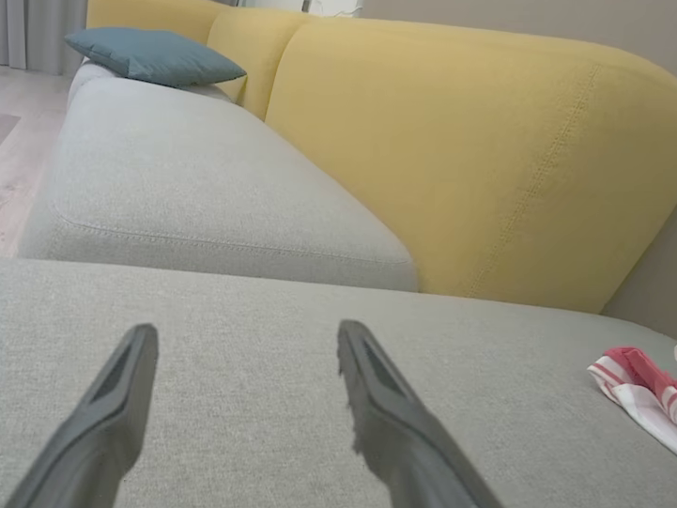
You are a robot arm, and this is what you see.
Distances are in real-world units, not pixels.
Operator: Point (658, 224) is how far from point (176, 497)?
Robot: approximately 83.0 cm
Operator: Point (94, 212) is how far from point (478, 275)?
Robot: approximately 54.5 cm
Operator: Point (268, 221) is how far from point (314, 359)?
Robot: approximately 34.4 cm
Operator: What's the camera depth reading for point (314, 359)?
Robot: approximately 31.7 cm
Operator: the depth at point (658, 224)?
Robot: approximately 79.2 cm
